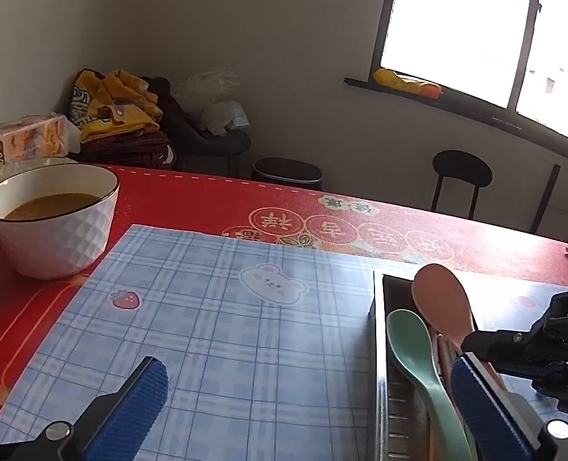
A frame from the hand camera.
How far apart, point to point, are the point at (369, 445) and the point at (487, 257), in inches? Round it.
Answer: 16 in
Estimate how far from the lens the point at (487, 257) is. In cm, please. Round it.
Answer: 46 cm
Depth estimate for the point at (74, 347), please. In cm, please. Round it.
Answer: 22 cm
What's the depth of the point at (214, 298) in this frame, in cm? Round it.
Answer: 30 cm
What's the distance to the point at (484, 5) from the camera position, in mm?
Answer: 1092 mm
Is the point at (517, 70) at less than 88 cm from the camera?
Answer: No
